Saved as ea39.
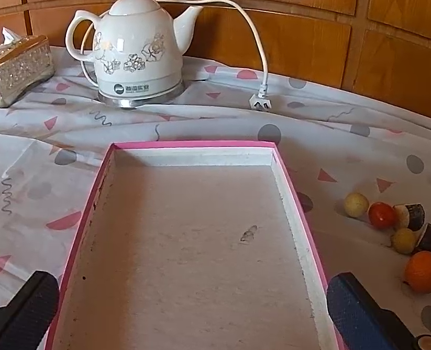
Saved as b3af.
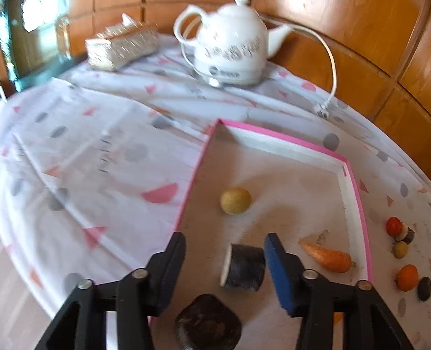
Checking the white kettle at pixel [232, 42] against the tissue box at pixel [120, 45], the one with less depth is the white kettle.
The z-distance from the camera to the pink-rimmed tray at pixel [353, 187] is 19.4 cm.
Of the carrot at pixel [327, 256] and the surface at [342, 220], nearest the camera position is the carrot at pixel [327, 256].
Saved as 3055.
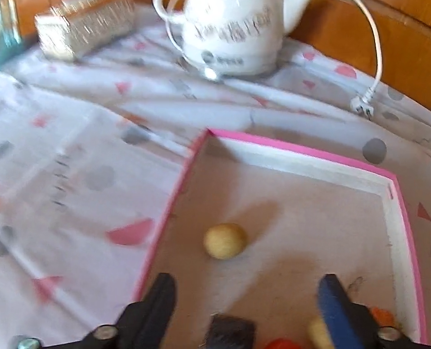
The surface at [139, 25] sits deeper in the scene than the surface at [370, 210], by 29.1 cm.
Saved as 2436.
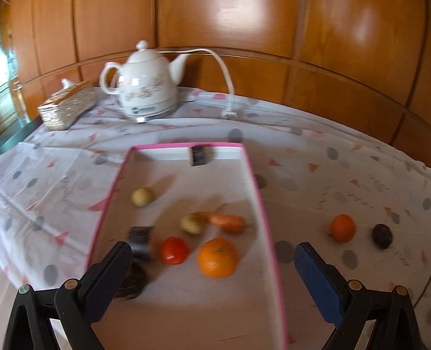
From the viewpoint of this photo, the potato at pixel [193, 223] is 20.5 cm away.
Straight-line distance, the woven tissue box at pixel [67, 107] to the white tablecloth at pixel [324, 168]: 67.7 cm.
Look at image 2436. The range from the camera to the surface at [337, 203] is 27.8 cm.
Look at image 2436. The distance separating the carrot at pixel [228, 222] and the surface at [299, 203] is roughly 12.5 cm.
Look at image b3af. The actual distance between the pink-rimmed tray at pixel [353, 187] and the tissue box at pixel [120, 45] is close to 52.7 cm.
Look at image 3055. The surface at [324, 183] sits 24.6 cm from the camera.
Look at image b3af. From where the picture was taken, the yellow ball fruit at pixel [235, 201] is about 16.8 cm away.
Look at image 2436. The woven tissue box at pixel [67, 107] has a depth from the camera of 42.0 cm.
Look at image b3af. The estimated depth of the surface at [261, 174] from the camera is 21.7 cm.
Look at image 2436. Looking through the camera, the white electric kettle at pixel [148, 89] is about 38.7 cm away.
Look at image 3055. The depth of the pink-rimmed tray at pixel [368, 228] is 21.4 cm.
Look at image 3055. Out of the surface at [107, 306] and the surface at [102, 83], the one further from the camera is the surface at [102, 83].
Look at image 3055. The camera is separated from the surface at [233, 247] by 17.8 cm.
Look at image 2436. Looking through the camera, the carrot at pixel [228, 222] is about 21.5 cm away.
